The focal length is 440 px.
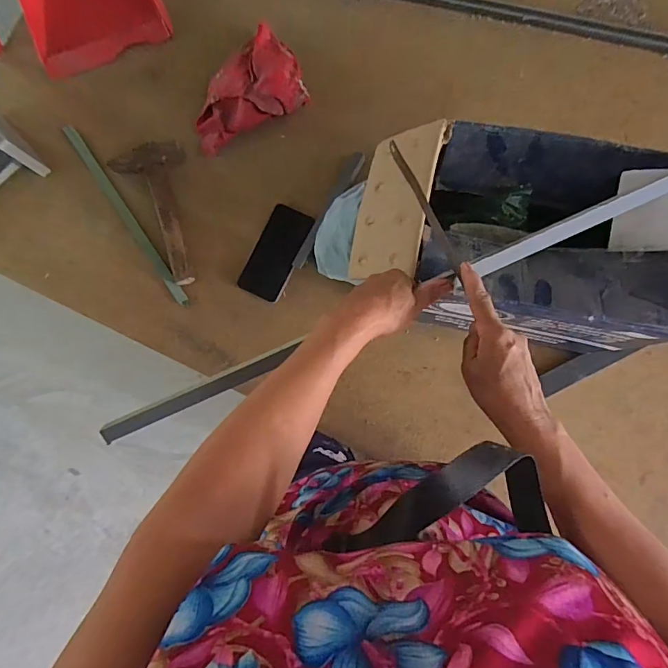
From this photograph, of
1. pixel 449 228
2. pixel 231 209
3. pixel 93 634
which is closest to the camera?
pixel 93 634

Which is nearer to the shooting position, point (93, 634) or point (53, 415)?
point (93, 634)

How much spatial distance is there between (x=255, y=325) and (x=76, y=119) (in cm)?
45.4

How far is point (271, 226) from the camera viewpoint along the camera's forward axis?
0.728 m

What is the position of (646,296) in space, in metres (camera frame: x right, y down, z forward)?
(0.341, -0.041, 0.479)

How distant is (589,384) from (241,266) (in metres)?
0.580

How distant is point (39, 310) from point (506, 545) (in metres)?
1.279

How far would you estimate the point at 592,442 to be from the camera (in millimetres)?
669

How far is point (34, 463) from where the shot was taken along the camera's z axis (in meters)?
1.242

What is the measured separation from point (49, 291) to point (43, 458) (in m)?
0.740

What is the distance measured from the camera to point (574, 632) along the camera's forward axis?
197 millimetres

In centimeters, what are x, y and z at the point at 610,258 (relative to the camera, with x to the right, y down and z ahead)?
(31.8, -8.7, 50.5)

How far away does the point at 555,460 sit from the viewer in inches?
14.15

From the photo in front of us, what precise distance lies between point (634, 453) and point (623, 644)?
57.4 cm

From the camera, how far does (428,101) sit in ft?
2.339

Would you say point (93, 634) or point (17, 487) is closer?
point (93, 634)

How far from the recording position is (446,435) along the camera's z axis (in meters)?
0.688

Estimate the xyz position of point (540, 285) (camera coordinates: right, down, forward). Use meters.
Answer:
(0.231, -0.054, 0.493)

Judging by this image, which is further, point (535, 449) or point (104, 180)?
point (104, 180)

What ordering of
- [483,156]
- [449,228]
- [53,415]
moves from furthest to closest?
[53,415] > [449,228] > [483,156]

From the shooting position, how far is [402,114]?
629 mm

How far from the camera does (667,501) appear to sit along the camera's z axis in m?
0.652

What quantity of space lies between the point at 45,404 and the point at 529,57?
1382 millimetres
